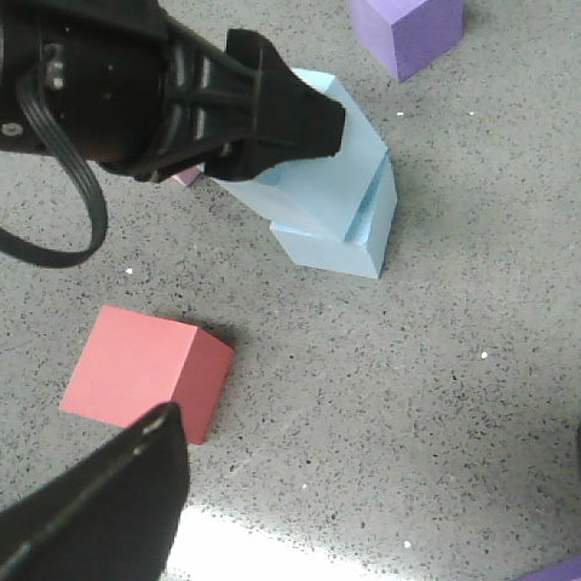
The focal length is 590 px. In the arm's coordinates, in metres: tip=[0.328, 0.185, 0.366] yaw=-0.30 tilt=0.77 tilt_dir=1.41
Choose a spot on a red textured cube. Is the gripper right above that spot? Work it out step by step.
Red textured cube: pixel (143, 362)
Spot straight below the gripper: (450, 500)
Offset right in the image ≈ -0.160 m
Offset up in the image ≈ 0.071 m
Image right, in the arm's axes = (cos(yaw), sin(yaw)) = (cos(-0.30), sin(-0.30)) = (0.955, -0.296)
Image up, in the arm's axes = (-sin(yaw), cos(yaw)) = (0.296, 0.955)
Move = offset right × image right + offset up × image up = -0.160 × (0.955, -0.296) + 0.071 × (0.296, 0.955) = (-0.132, 0.115) m
Target = tip + move = (0.328, 0.185) + (-0.132, 0.115) = (0.196, 0.300) m
Distance to move = √((-0.132)² + 0.115²) = 0.175 m
Lined up (within 0.02 m)? 0.175 ≥ 0.02, so no
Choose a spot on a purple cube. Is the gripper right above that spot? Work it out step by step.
Purple cube: pixel (407, 33)
Spot straight below the gripper: (450, 500)
Offset right in the image ≈ -0.008 m
Offset up in the image ≈ 0.294 m
Image right, in the arm's axes = (cos(yaw), sin(yaw)) = (cos(-0.30), sin(-0.30)) = (0.955, -0.296)
Image up, in the arm's axes = (-sin(yaw), cos(yaw)) = (0.296, 0.955)
Move = offset right × image right + offset up × image up = -0.008 × (0.955, -0.296) + 0.294 × (0.296, 0.955) = (0.079, 0.283) m
Target = tip + move = (0.328, 0.185) + (0.079, 0.283) = (0.407, 0.468) m
Distance to move = √(0.079² + 0.283²) = 0.294 m
Lined up (within 0.02 m)? 0.294 ≥ 0.02, so no
